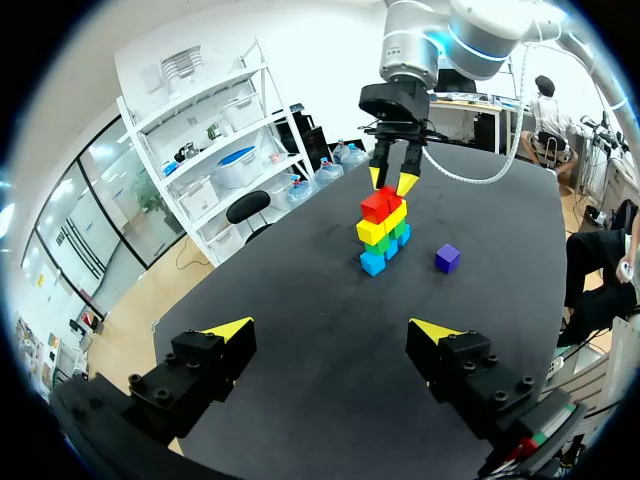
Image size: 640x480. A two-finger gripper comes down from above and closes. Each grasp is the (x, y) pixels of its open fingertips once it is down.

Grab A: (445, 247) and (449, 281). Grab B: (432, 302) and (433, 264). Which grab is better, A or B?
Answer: A

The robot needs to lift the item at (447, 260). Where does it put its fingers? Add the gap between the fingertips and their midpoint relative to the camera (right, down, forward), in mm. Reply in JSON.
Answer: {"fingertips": [[431, 255], [463, 268]], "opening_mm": 62, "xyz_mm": [197, 29, 313]}

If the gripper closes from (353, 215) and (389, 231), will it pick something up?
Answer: Yes

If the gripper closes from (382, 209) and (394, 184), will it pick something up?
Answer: No

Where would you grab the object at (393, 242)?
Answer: [[372, 189], [408, 202]]

